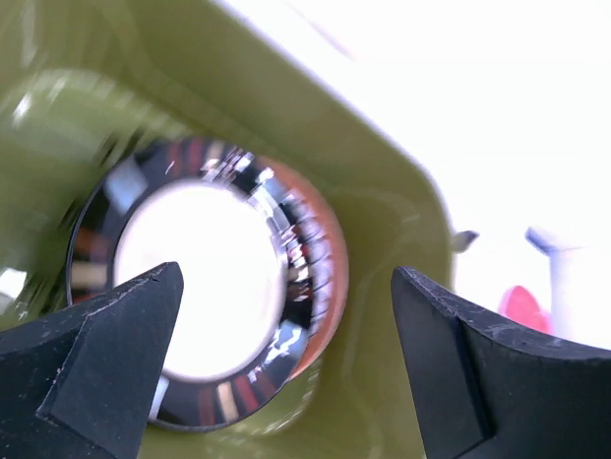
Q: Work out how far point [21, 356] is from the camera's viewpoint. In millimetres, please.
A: Point [21, 356] is at a depth of 66 mm.
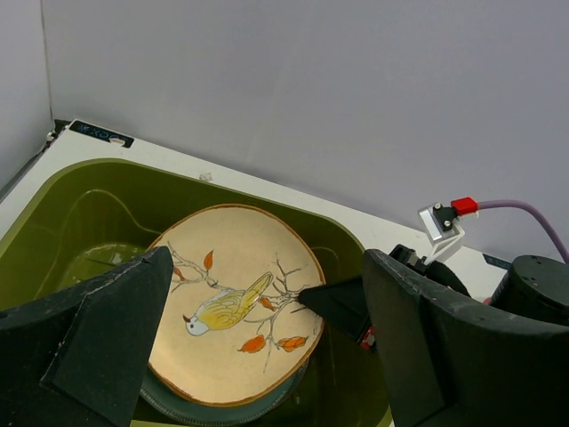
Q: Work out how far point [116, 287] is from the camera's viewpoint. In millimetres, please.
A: Point [116, 287] is at a depth of 101 mm.
